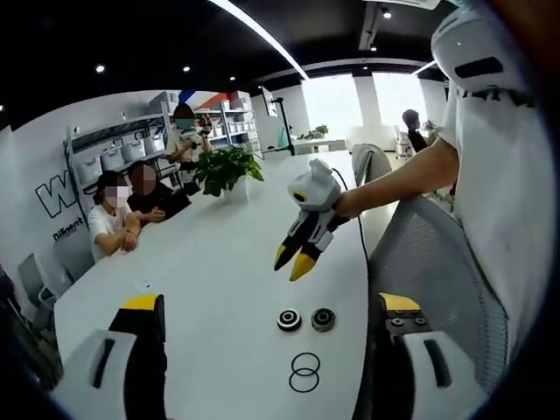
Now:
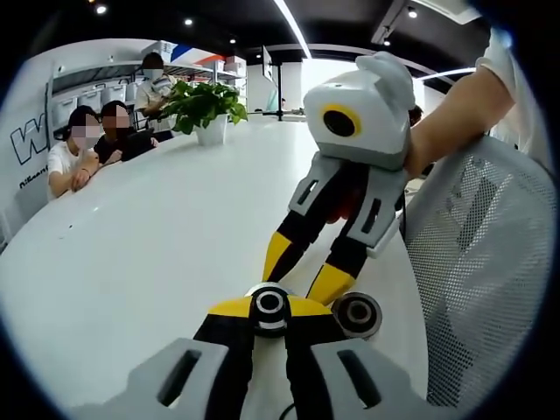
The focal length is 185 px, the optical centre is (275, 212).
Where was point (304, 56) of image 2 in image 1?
[302, 78]
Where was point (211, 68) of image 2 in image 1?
[218, 109]
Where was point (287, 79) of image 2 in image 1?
[291, 103]
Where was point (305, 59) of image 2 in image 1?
[303, 80]
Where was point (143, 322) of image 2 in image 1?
[230, 332]
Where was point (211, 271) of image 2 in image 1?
[260, 304]
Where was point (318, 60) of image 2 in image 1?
[316, 79]
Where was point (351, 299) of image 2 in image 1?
[320, 311]
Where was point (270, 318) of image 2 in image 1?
[288, 322]
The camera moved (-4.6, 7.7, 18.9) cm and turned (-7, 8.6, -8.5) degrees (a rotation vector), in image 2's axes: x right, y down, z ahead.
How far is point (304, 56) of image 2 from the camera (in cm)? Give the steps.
Match in image 1: (302, 78)
Lens distortion: too large to triangulate
Depth ≈ 396.5 cm
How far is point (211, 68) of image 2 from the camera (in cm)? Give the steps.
Match in image 1: (218, 109)
Lens distortion: too large to triangulate
Depth ≈ 261.2 cm
